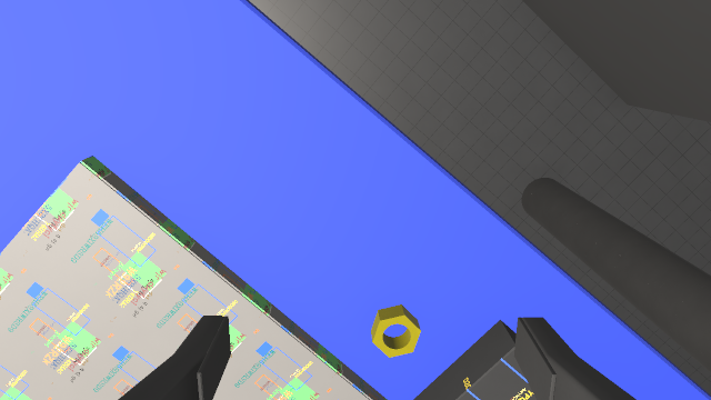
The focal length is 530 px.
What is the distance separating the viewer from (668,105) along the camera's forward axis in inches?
35.54

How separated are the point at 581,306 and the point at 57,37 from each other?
33.4cm

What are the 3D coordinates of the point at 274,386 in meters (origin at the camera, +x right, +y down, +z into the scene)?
(-0.048, 0.112, 0.318)

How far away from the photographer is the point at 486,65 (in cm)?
103.1

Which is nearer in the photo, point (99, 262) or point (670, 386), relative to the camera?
point (99, 262)

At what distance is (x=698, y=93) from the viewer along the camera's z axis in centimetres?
77.8

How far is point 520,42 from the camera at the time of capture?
1022mm

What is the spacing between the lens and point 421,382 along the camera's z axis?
0.339m

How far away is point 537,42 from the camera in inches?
40.30

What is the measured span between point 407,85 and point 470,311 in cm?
76.9

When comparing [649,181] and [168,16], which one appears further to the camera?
[649,181]

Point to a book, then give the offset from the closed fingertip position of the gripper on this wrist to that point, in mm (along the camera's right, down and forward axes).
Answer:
[137,303], offset (-129, 18, 140)

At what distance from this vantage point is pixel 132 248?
289 mm

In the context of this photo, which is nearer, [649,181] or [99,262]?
[99,262]

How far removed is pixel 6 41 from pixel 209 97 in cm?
10.5

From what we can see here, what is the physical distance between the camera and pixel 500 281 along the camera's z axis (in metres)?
0.321

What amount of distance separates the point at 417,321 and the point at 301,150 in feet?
0.410

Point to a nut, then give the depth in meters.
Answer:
(399, 341), 0.323 meters

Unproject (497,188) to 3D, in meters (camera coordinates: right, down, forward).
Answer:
(0.296, -0.024, 1.104)
